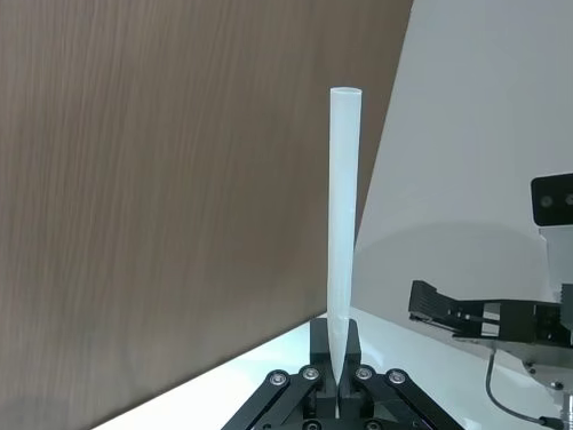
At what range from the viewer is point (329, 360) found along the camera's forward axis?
0.159 m

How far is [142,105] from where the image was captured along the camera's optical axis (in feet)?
1.256

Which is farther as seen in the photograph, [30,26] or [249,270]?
[249,270]

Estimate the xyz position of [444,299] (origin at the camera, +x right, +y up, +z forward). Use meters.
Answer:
(0.096, -0.051, 0.267)

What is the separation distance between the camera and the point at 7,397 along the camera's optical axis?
35.4 cm

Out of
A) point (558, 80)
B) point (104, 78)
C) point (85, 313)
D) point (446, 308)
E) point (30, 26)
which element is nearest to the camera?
point (446, 308)

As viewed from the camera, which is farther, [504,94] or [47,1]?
[504,94]

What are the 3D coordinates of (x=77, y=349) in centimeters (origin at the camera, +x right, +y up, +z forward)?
(-18.1, -11.7, 39.6)

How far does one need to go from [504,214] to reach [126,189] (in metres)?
0.607

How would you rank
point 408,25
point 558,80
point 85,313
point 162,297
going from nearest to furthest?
point 85,313, point 162,297, point 558,80, point 408,25

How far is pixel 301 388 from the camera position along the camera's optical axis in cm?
14.9

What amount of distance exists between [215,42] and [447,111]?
48.7 cm

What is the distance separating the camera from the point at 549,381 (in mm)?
316

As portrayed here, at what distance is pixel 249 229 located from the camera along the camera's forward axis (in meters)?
0.564

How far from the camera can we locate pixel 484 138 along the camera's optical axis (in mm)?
742

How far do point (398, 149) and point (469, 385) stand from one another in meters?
0.425

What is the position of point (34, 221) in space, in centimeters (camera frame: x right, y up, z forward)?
(-18.1, -0.5, 33.4)

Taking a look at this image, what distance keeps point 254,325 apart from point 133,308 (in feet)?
0.767

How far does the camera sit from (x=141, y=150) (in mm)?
394

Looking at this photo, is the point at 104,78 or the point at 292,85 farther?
the point at 292,85

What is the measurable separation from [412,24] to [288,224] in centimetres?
44.2

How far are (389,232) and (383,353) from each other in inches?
9.40

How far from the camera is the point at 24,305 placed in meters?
0.345
